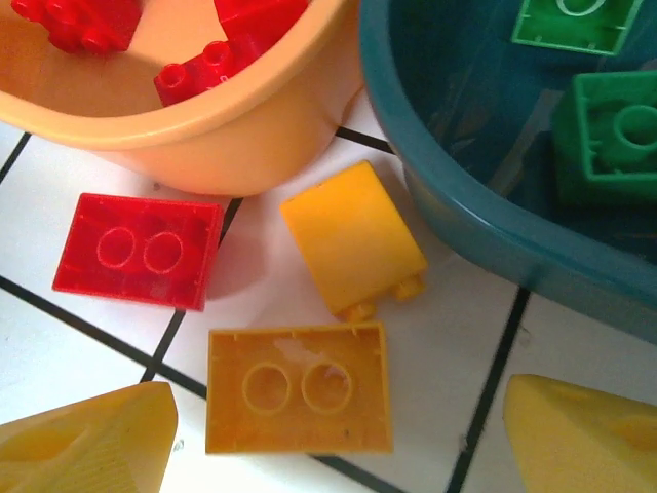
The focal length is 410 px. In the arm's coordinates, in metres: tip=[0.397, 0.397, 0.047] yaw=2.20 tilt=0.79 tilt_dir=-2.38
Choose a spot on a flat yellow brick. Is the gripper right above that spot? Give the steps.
Flat yellow brick: pixel (298, 388)
Where the gripper would land: (343, 398)
Gap right in the picture ≈ -0.012 m
Gap up in the picture ≈ 0.002 m
Picture right, in the arm's axes = (cos(yaw), sin(yaw)) = (cos(2.20), sin(2.20)) = (-0.589, 0.808)
Picture up, in the arm's axes = (-sin(yaw), cos(yaw)) = (-0.808, -0.589)
Move = gap right × picture right + gap up × picture up = -0.012 × (-0.589, 0.808) + 0.002 × (-0.808, -0.589) = (0.005, -0.011) m
Goal = tip + move = (0.397, 0.397) + (0.005, -0.011) = (0.402, 0.386) m
Distance to move = √(0.005² + (-0.011)²) = 0.012 m
Lined up (within 0.02 m)? 0.012 < 0.02, so yes
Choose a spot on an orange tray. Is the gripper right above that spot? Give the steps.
Orange tray: pixel (205, 134)
Where the gripper would land: (343, 398)
Gap right in the picture ≈ -0.023 m
Gap up in the picture ≈ 0.055 m
Picture right, in the arm's axes = (cos(yaw), sin(yaw)) = (cos(2.20), sin(2.20)) = (-0.589, 0.808)
Picture up, in the arm's axes = (-sin(yaw), cos(yaw)) = (-0.808, -0.589)
Move = gap right × picture right + gap up × picture up = -0.023 × (-0.589, 0.808) + 0.055 × (-0.808, -0.589) = (-0.031, -0.051) m
Goal = tip + move = (0.397, 0.397) + (-0.031, -0.051) = (0.366, 0.346) m
Distance to move = √((-0.031)² + (-0.051)²) = 0.060 m
Lined up (within 0.02 m)? 0.060 ≥ 0.02, so no
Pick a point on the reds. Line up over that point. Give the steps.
Reds: pixel (77, 21)
Where the gripper would land: (343, 398)
Gap right in the picture ≈ -0.094 m
Gap up in the picture ≈ 0.133 m
Picture right, in the arm's axes = (cos(yaw), sin(yaw)) = (cos(2.20), sin(2.20)) = (-0.589, 0.808)
Picture up, in the arm's axes = (-sin(yaw), cos(yaw)) = (-0.808, -0.589)
Move = gap right × picture right + gap up × picture up = -0.094 × (-0.589, 0.808) + 0.133 × (-0.808, -0.589) = (-0.052, -0.154) m
Goal = tip + move = (0.397, 0.397) + (-0.052, -0.154) = (0.345, 0.243) m
Distance to move = √((-0.052)² + (-0.154)²) = 0.163 m
Lined up to begin with (within 0.02 m)? 0.163 ≥ 0.02, so no
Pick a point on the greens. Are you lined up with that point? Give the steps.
Greens: pixel (616, 134)
Where the gripper would land: (343, 398)
Gap right in the picture ≈ 0.076 m
Gap up in the picture ≈ 0.065 m
Picture right, in the arm's axes = (cos(yaw), sin(yaw)) = (cos(2.20), sin(2.20)) = (-0.589, 0.808)
Picture up, in the arm's axes = (-sin(yaw), cos(yaw)) = (-0.808, -0.589)
Move = gap right × picture right + gap up × picture up = 0.076 × (-0.589, 0.808) + 0.065 × (-0.808, -0.589) = (-0.097, 0.023) m
Goal = tip + move = (0.397, 0.397) + (-0.097, 0.023) = (0.300, 0.420) m
Distance to move = √((-0.097)² + 0.023²) = 0.100 m
Lined up (within 0.02 m)? 0.100 ≥ 0.02, so no
